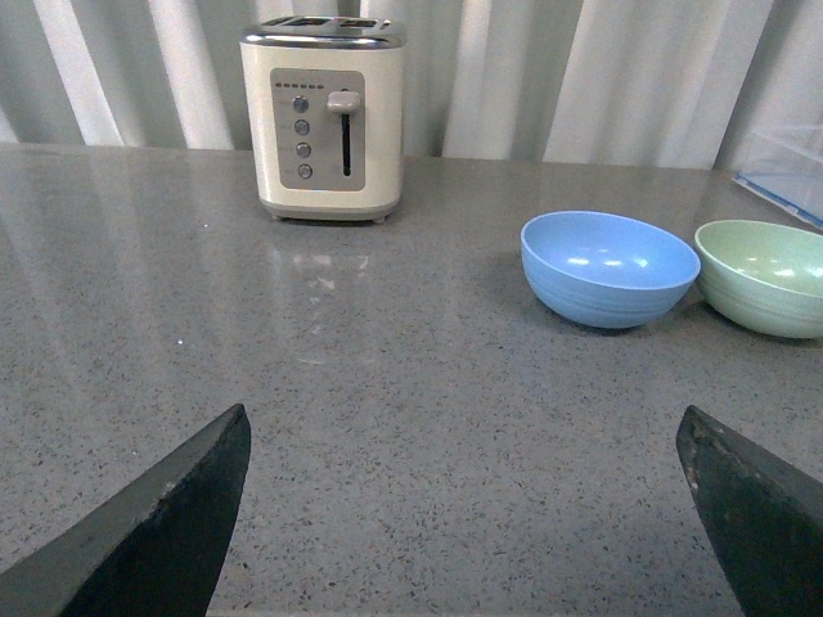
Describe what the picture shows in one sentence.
A cream toaster with a grey control panel stands at the back of a grey speckled surface, with a blue bowl and a pale green bowl to the right, a clear plastic item at the right edge, a pale curtain-like backdrop behind, and two dark gripper fingers in the foreground.
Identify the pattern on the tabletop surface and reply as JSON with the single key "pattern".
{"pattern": "speckled"}
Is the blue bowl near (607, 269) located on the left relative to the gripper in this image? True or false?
false
